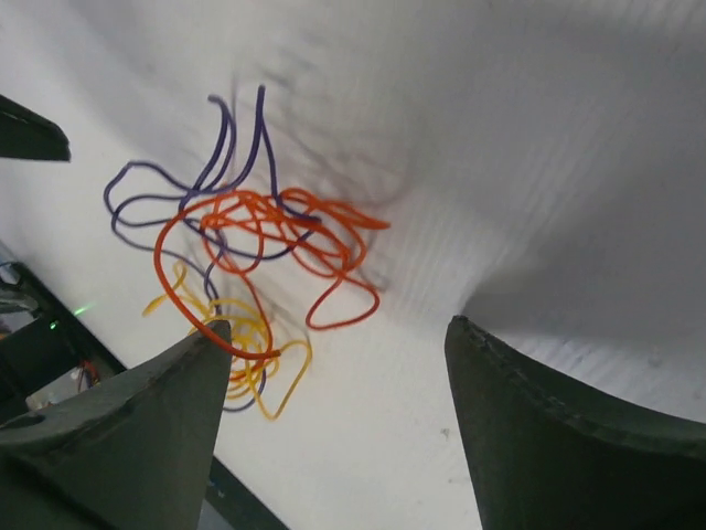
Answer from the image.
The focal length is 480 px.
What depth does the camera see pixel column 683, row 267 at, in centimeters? That's 10.5 cm.
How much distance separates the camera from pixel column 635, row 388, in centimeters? Close to 12.7 cm.
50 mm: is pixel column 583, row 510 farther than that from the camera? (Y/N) Y.
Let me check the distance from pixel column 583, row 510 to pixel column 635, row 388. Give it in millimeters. The distance is about 73 mm.
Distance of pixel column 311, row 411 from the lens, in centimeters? 24.3 cm, roughly.
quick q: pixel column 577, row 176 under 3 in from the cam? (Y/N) N.
